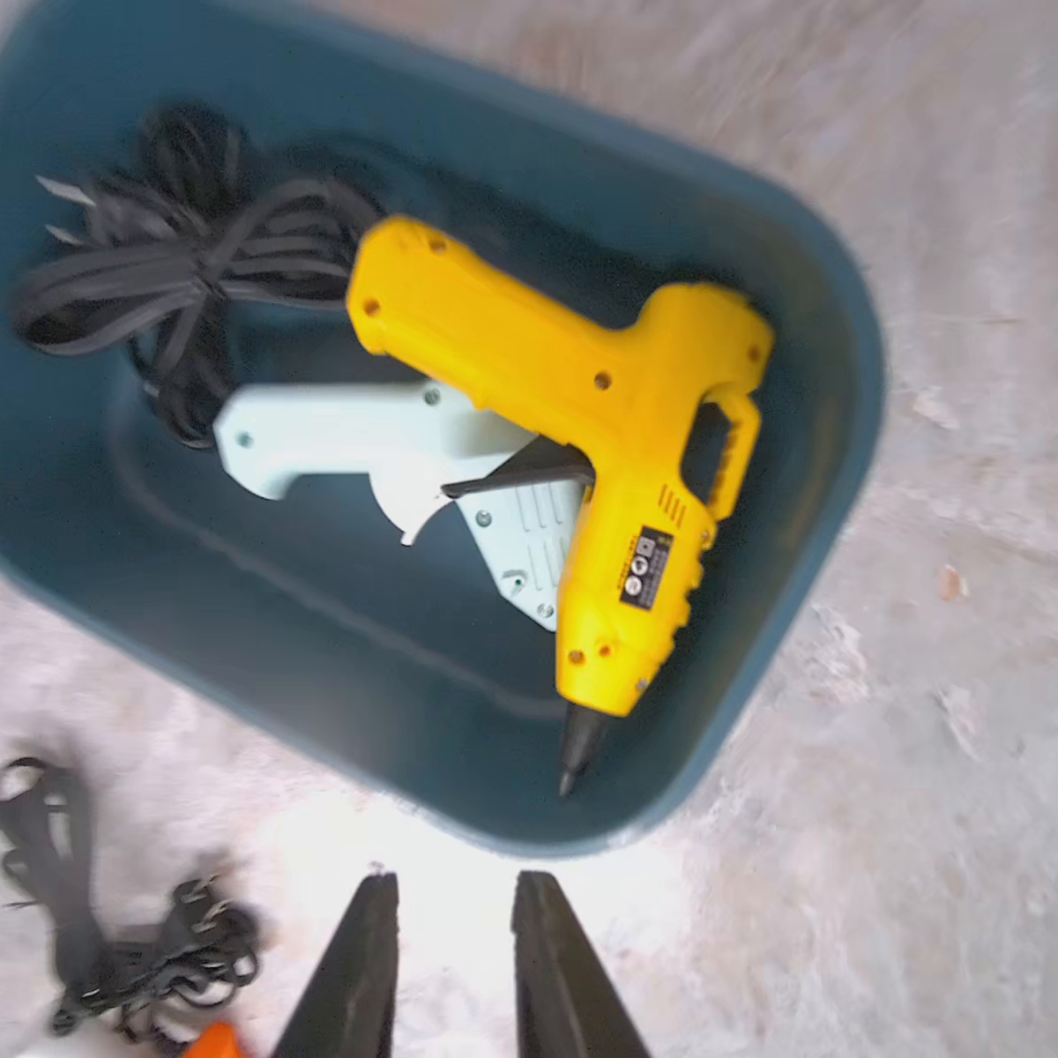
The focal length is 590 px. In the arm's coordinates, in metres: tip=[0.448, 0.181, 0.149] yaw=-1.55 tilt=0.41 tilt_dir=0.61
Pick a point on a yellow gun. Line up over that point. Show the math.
Yellow gun: at (601, 387)
Going straight down, the gripper lands at: (541, 660)
Error right in the image ≈ 0.019 m
Error up in the image ≈ 0.085 m
Image right, in the arm's axes = (cos(yaw), sin(yaw)) = (cos(-1.55), sin(-1.55)) = (0.021, -1.000)
Image up, in the arm's axes = (-sin(yaw), cos(yaw)) = (1.000, 0.021)
Move = error right · image right + error up · image up = 0.019 · (0.021, -1.000) + 0.085 · (1.000, 0.021) = (0.085, -0.017) m
New position = tip + move = (0.448, 0.181) + (0.085, -0.017) = (0.533, 0.164) m
Distance to move = √(0.085² + (-0.017)²) = 0.087 m
Lined up already (within 0.02 m)? 0.087 ≥ 0.02, so no
